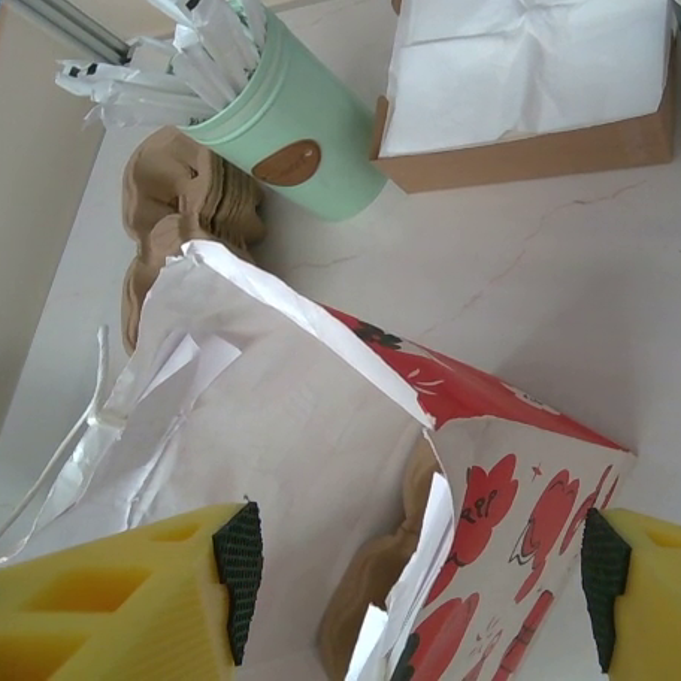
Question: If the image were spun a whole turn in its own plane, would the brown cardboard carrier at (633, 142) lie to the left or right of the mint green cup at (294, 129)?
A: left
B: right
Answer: B

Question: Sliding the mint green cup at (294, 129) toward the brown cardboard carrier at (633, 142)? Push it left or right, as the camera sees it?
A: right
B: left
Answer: A

